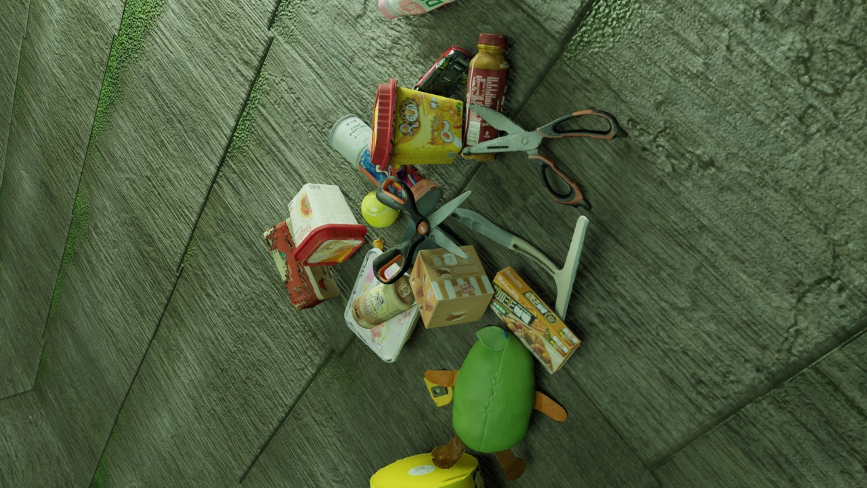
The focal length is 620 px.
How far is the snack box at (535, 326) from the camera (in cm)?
90.3
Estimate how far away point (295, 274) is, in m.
1.148
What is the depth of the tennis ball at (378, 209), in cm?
105.4
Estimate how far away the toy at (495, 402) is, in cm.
95.7
